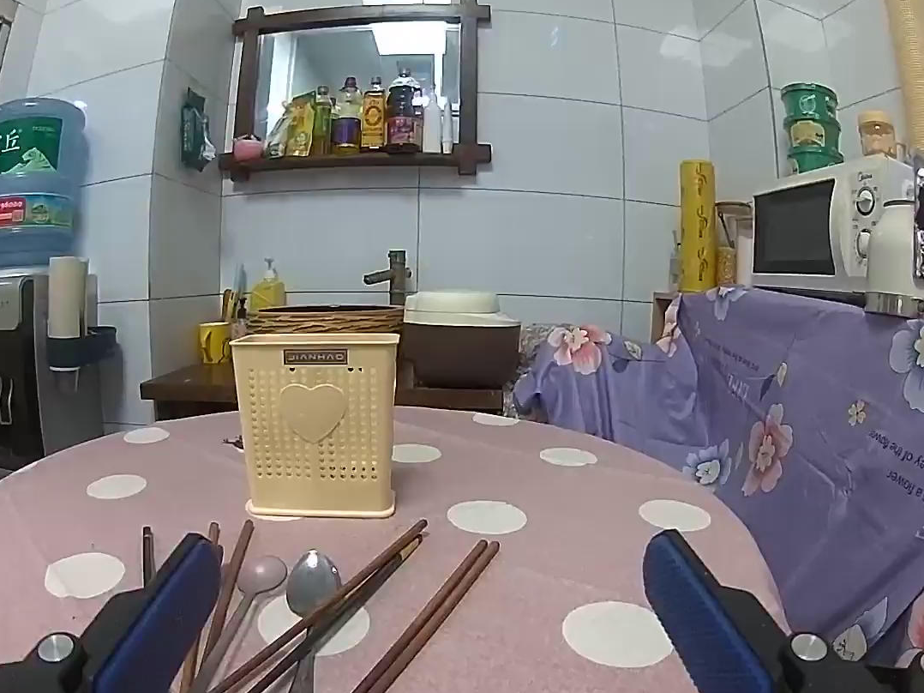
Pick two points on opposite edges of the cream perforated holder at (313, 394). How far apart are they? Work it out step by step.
True size: about 12.8 cm
Edges: (242, 422), (392, 426)
Apparent size = sqrt((392 - 242)^2 + (426 - 422)^2) = 150 px
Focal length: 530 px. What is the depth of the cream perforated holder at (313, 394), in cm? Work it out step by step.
Depth = focal length * true size / apparent size = 530 * 12.8 / 150 = 45.2 cm
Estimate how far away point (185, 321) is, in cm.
125.1
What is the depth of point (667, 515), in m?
0.44
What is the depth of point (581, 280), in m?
1.43
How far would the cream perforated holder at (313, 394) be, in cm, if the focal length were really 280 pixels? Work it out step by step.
Depth = focal length * true size / apparent size = 280 * 12.8 / 150 = 23.9 cm
